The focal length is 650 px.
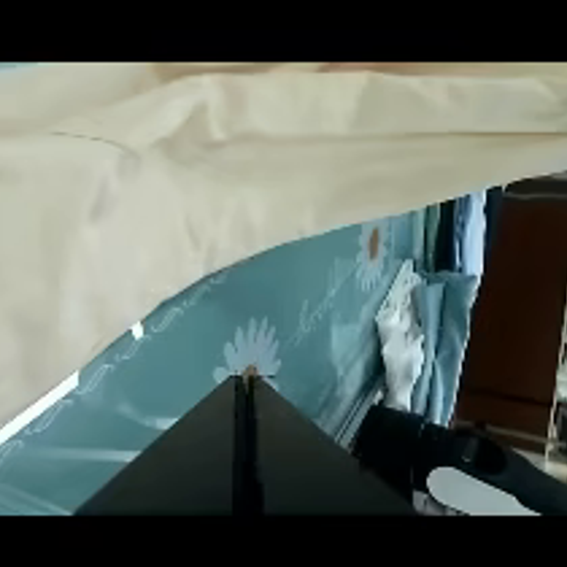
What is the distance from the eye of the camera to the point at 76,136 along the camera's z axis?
0.319 meters

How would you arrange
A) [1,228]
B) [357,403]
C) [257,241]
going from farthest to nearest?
[357,403]
[257,241]
[1,228]

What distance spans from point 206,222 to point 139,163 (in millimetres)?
70

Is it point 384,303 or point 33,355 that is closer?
point 33,355

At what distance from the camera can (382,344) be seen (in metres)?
0.827

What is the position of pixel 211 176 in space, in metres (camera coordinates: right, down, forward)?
(-0.046, -0.068, 0.414)

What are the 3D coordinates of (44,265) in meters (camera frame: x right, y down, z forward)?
(-0.116, -0.009, 0.311)

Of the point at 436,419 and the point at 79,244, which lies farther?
the point at 436,419

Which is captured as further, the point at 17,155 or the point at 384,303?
the point at 384,303

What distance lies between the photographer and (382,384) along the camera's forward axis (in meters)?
0.849

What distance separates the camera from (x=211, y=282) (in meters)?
0.462

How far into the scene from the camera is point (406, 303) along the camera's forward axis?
869 mm

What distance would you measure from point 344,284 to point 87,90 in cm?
42.6

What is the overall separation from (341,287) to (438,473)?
21.8 centimetres

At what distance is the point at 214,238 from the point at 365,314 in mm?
389

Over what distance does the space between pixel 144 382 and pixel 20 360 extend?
0.356 ft

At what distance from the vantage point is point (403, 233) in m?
0.879

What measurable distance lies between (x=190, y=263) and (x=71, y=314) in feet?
0.333

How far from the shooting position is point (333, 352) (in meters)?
0.703

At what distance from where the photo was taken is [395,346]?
82.2 centimetres

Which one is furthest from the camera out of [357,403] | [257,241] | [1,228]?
[357,403]

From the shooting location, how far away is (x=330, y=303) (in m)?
0.679

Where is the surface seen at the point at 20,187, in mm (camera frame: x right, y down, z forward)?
(-120, -44, 292)
